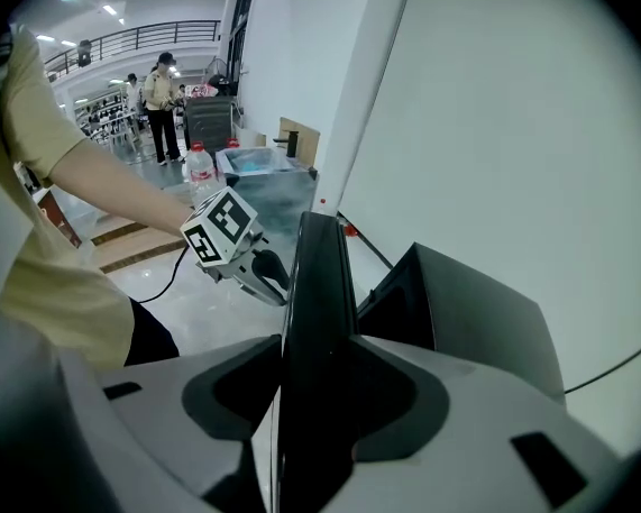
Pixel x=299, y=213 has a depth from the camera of 114.2 cm.
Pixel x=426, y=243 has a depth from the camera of 78.7 cm.
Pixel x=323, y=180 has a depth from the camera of 102.1 cm.
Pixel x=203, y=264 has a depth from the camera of 21.1 cm.
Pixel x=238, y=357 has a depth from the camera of 7.2 cm.
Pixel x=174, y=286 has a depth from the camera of 108.7 cm.
